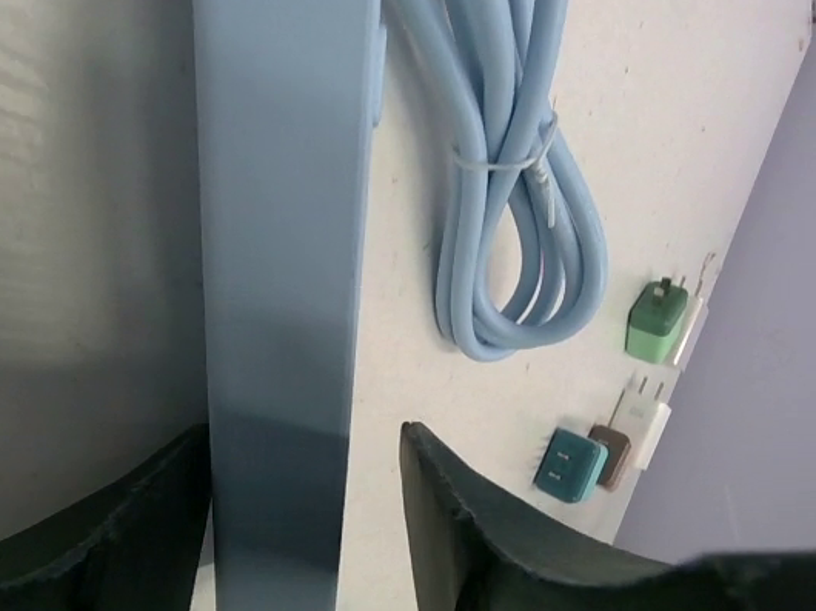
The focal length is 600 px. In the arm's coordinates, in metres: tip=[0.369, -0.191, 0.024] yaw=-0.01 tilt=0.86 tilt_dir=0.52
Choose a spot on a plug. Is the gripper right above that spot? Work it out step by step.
Plug: at (573, 459)
Going straight down, the gripper lands at: (259, 399)
Error right in the image ~ 0.222 m
Error up in the image ~ -0.138 m
Image right, in the arm's axes = (cos(yaw), sin(yaw)) = (cos(-0.01), sin(-0.01)) = (1.000, -0.010)
Image up, in the arm's axes = (-sin(yaw), cos(yaw)) = (0.010, 1.000)
Move = error right * image right + error up * image up = 0.222 * (1.000, -0.010) + (-0.138) * (0.010, 1.000) = (0.221, -0.140) m
Target = tip + move = (0.369, -0.191) + (0.221, -0.140) = (0.590, -0.331) m
Distance to move = sqrt(0.221**2 + (-0.140)**2) = 0.262 m
Lined up (within 0.02 m)? 0.262 >= 0.02, so no
